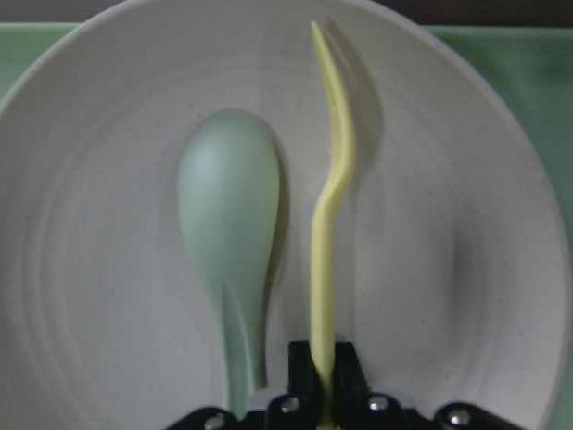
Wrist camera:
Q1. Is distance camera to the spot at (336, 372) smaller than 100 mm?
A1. no

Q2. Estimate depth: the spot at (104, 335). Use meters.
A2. 0.162 m

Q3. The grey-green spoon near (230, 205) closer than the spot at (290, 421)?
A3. no

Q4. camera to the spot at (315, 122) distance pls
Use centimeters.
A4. 15.0 cm

